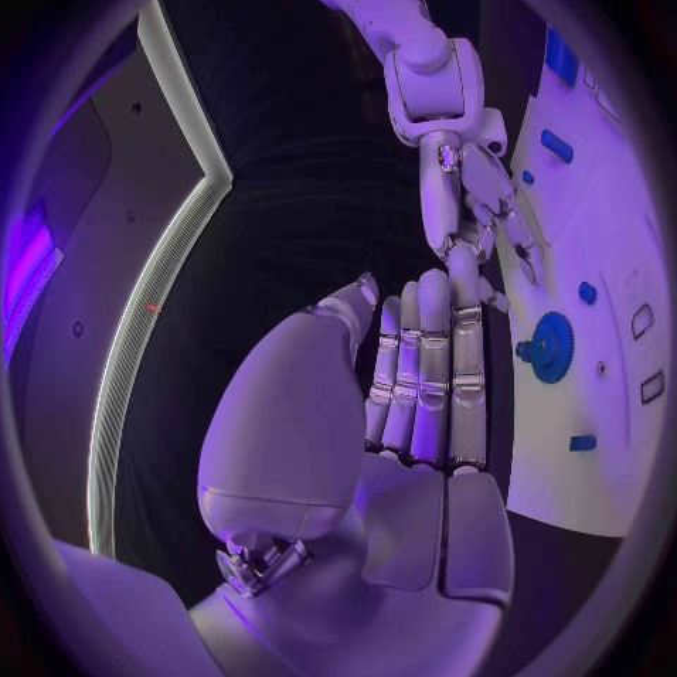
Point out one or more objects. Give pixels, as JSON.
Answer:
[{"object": "curved pale light strip", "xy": [156, 296]}]

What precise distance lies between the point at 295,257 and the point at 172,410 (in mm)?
891

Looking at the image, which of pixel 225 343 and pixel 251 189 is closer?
pixel 225 343

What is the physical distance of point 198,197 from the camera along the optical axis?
105.5 cm

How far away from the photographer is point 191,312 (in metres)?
0.922

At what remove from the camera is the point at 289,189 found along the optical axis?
106.5cm

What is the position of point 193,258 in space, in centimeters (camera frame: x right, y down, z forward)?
(-99.1, -43.8, 107.1)

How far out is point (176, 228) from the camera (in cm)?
96.6

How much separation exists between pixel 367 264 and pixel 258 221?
2.405ft

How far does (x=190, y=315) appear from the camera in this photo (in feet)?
3.010

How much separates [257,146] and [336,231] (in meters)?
1.045

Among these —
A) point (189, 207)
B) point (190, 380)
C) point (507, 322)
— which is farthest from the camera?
point (189, 207)

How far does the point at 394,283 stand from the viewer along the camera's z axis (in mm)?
734

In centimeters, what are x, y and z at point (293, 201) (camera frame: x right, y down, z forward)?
(-26.2, -64.0, 101.7)

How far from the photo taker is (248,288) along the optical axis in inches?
35.41

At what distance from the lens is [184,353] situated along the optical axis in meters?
0.843

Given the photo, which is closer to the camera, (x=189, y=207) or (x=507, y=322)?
(x=507, y=322)

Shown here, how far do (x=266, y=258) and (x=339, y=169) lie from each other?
0.598 meters
